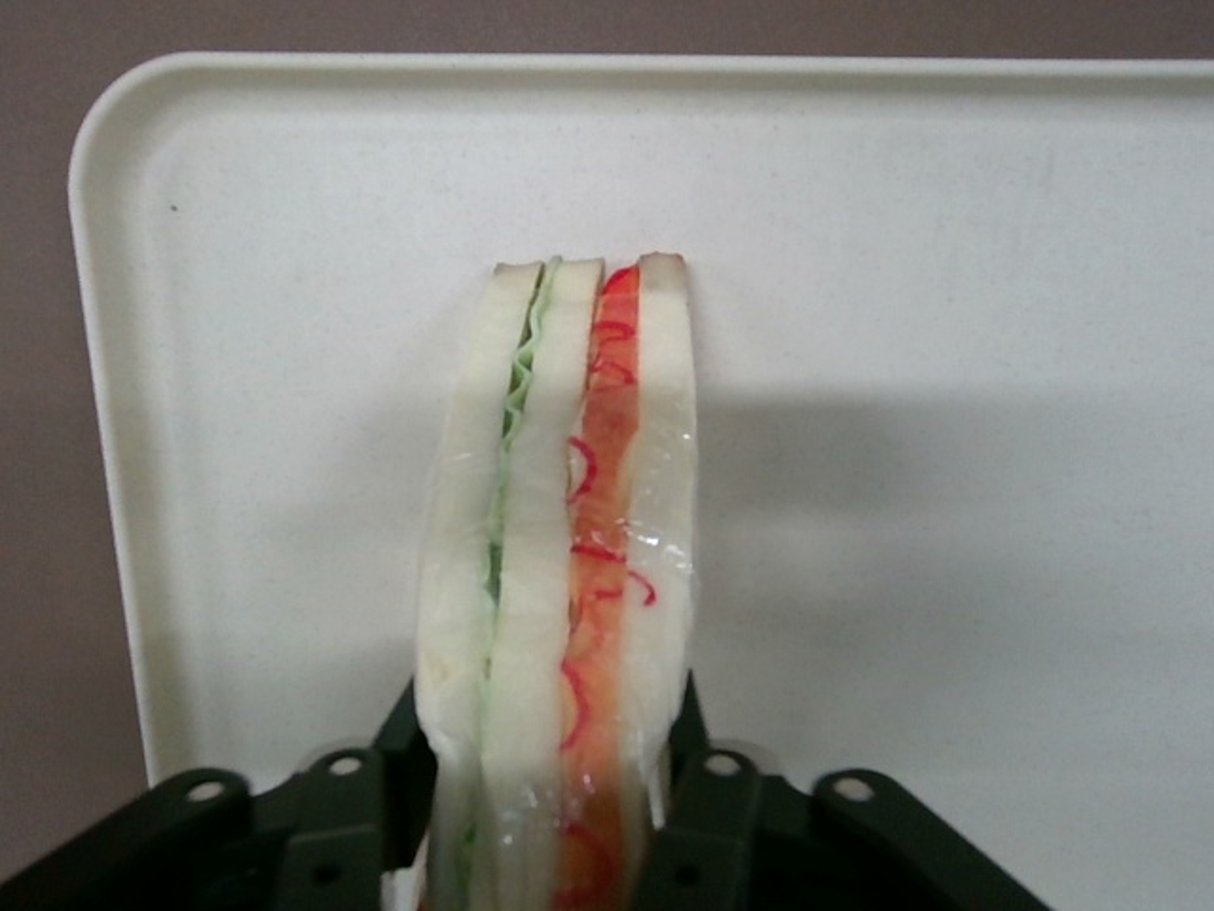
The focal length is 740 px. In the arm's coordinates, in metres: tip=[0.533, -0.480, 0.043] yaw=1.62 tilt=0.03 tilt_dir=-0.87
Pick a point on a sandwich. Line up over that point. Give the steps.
Sandwich: pixel (566, 572)
Spot straight below the gripper: (557, 700)
Gap right in the image ≈ 0.005 m
Gap up in the image ≈ 0.040 m
Image right, in the arm's axes = (cos(yaw), sin(yaw)) = (cos(1.62), sin(1.62)) = (-0.049, 0.999)
Image up, in the arm's axes = (-sin(yaw), cos(yaw)) = (-0.999, -0.049)
Move = gap right · image right + gap up · image up = 0.005 · (-0.049, 0.999) + 0.040 · (-0.999, -0.049) = (-0.040, 0.003) m
New position = tip + move = (0.533, -0.480) + (-0.040, 0.003) = (0.493, -0.477) m
Distance to move = √((-0.040)² + 0.003²) = 0.040 m
Lined up to begin with (within 0.02 m)? 0.040 ≥ 0.02, so no
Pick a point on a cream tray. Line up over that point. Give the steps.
Cream tray: pixel (949, 285)
Spot straight below the gripper: (557, 700)
Gap right in the image ≈ 0.097 m
Gap up in the image ≈ 0.090 m
Image right, in the arm's axes = (cos(yaw), sin(yaw)) = (cos(1.62), sin(1.62)) = (-0.049, 0.999)
Image up, in the arm's axes = (-sin(yaw), cos(yaw)) = (-0.999, -0.049)
Move = gap right · image right + gap up · image up = 0.097 · (-0.049, 0.999) + 0.090 · (-0.999, -0.049) = (-0.095, 0.092) m
New position = tip + move = (0.533, -0.480) + (-0.095, 0.092) = (0.438, -0.388) m
Distance to move = √((-0.095)² + 0.092²) = 0.132 m
Lined up to begin with (within 0.02 m)? 0.132 ≥ 0.02, so no
